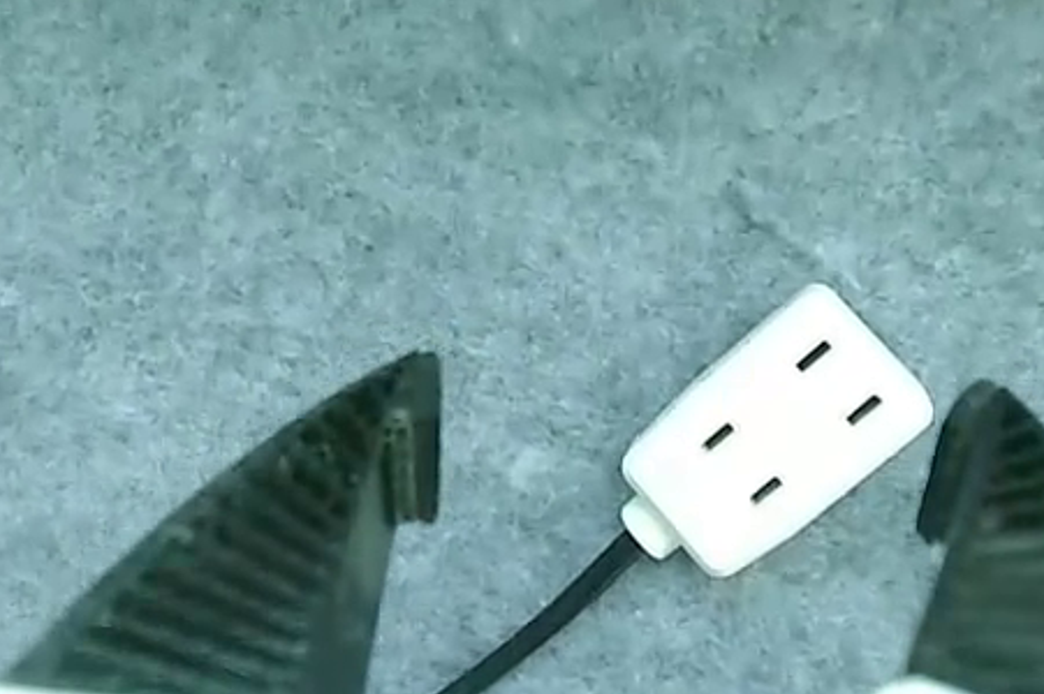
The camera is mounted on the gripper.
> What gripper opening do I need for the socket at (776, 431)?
3.1 centimeters
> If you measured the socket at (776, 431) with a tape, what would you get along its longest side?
5.9 centimeters
